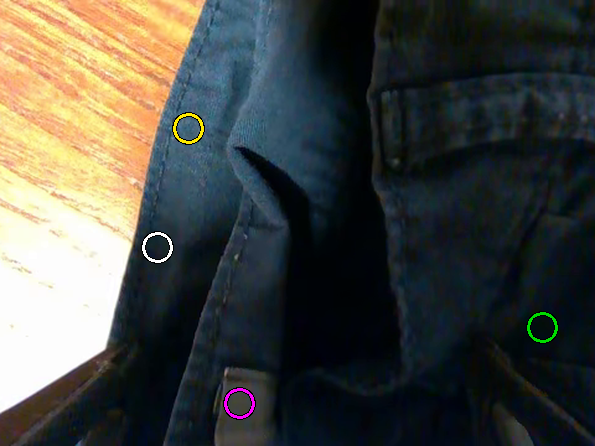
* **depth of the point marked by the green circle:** 0.101 m.
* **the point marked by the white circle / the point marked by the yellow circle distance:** 0.031 m.
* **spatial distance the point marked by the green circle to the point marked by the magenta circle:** 0.077 m.
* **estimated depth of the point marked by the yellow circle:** 0.102 m.
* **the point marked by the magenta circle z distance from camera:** 0.085 m.
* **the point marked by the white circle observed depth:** 0.101 m.
